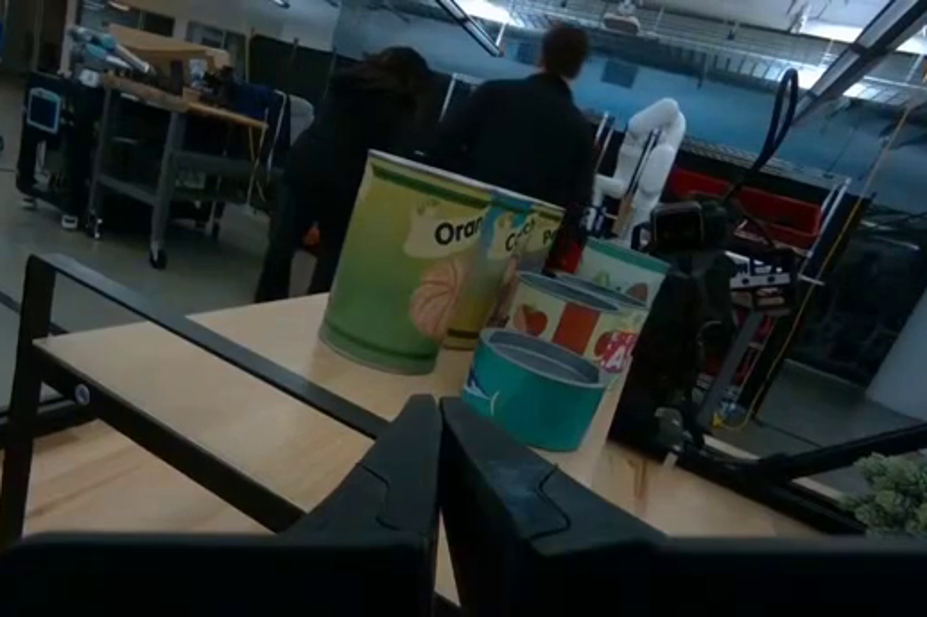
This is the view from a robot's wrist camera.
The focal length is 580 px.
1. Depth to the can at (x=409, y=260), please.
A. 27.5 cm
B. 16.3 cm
A
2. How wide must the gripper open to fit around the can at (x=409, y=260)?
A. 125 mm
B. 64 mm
B
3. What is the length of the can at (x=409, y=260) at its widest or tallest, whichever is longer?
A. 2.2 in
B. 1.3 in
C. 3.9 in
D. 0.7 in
C
